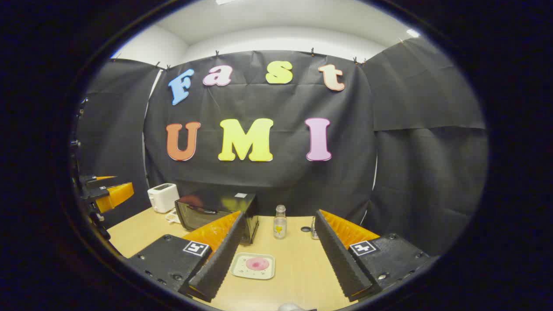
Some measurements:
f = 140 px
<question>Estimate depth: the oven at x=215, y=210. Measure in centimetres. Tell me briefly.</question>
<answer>Somewhere near 46 centimetres.</answer>
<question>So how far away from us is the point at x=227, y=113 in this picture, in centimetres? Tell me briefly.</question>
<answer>Approximately 88 centimetres.</answer>
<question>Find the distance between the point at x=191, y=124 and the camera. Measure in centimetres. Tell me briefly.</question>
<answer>The camera is 88 centimetres from the point at x=191, y=124.</answer>
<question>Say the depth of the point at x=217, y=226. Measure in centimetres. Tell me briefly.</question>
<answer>It's about 11 centimetres away.</answer>
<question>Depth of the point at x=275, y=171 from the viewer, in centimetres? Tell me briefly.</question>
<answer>88 centimetres from the camera.</answer>
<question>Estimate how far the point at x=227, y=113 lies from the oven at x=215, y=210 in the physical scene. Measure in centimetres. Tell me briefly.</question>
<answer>About 71 centimetres apart.</answer>
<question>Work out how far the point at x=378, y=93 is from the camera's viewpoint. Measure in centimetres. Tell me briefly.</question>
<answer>Depth: 74 centimetres.</answer>
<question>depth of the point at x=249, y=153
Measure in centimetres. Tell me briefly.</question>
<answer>Its depth is about 90 centimetres.</answer>
